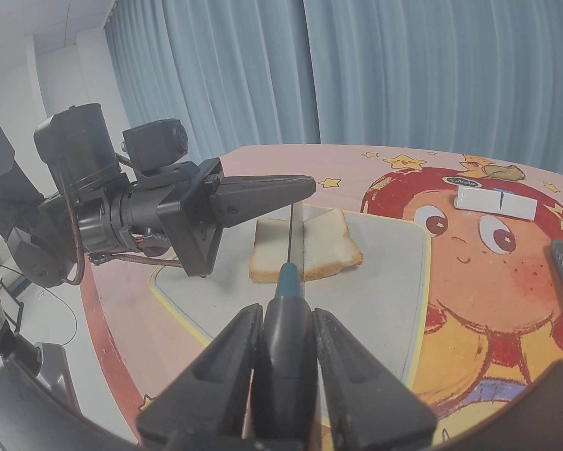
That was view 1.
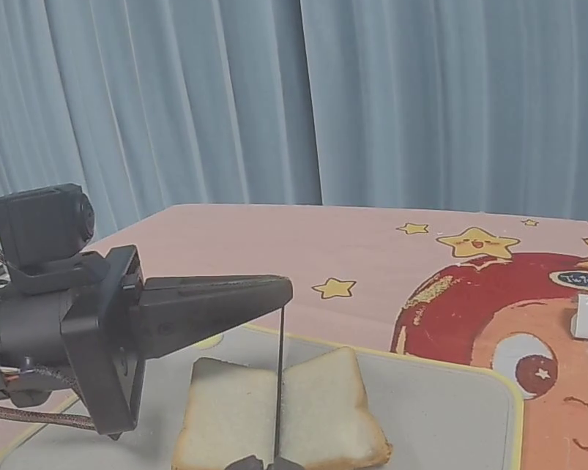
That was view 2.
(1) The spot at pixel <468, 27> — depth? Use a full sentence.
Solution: From where the picture was taken, the spot at pixel <468, 27> is about 78.5cm away.
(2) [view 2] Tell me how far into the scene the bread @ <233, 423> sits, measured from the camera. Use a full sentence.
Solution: The camera sees the bread @ <233, 423> at a depth of 17.1cm.
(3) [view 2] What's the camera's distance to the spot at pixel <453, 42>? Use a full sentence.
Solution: Looking through the camera, the spot at pixel <453, 42> is about 83.8cm away.
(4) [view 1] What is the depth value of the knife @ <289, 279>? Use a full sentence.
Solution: From where the picture was taken, the knife @ <289, 279> is about 9.2cm away.
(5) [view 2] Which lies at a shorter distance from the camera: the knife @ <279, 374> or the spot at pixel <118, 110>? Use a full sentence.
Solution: Depth-wise, of the knife @ <279, 374> and the spot at pixel <118, 110>, the nearer is the knife @ <279, 374>.
